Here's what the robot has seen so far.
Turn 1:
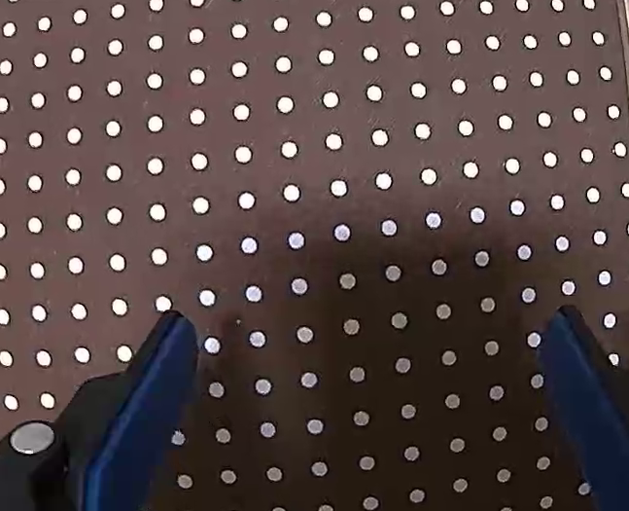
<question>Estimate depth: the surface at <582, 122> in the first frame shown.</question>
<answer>0.154 meters</answer>
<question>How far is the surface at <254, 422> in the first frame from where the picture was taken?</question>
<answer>0.146 meters</answer>
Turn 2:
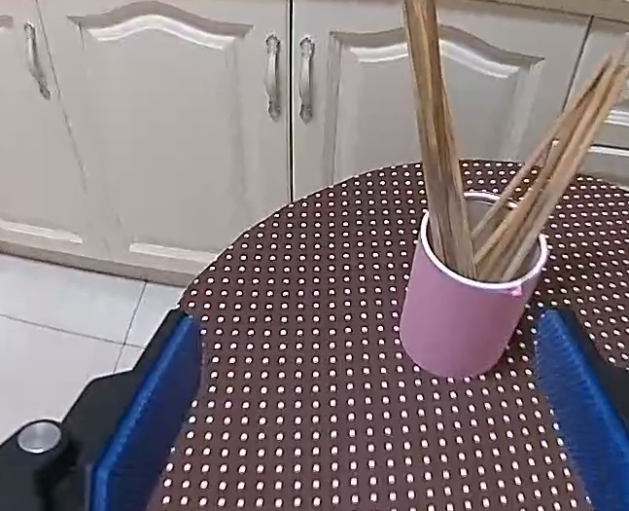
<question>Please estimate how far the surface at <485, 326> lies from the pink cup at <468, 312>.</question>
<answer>0.018 meters</answer>
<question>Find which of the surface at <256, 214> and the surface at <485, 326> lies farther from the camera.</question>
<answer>the surface at <256, 214></answer>
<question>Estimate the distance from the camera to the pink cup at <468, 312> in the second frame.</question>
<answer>0.347 meters</answer>
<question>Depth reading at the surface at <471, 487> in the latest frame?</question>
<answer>0.355 meters</answer>
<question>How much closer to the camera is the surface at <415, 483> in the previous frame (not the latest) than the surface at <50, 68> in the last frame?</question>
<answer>0.714 meters</answer>
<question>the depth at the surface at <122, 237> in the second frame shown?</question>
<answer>1.169 meters</answer>
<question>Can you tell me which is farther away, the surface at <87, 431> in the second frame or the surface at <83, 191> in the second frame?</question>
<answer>the surface at <83, 191> in the second frame</answer>
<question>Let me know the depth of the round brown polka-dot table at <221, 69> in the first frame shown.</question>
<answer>0.152 meters</answer>
